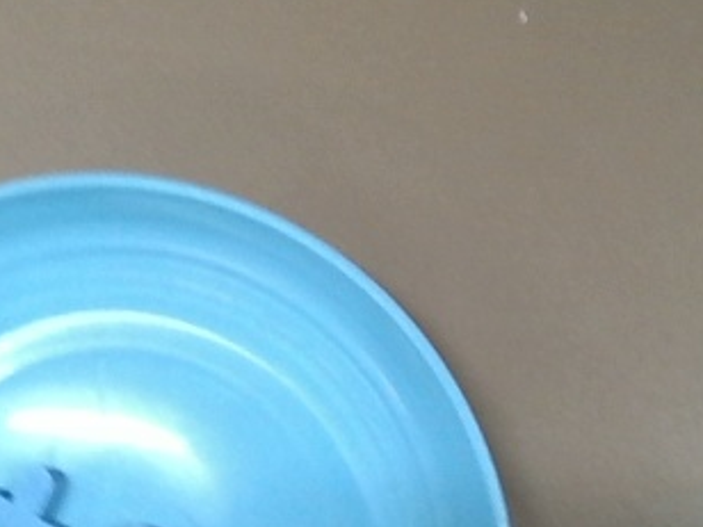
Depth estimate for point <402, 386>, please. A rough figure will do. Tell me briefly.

Approximately 8 inches.

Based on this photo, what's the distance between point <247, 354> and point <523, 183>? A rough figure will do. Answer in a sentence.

They're about 3 inches apart.

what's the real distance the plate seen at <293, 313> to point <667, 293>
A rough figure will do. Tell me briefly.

Around 4 inches.

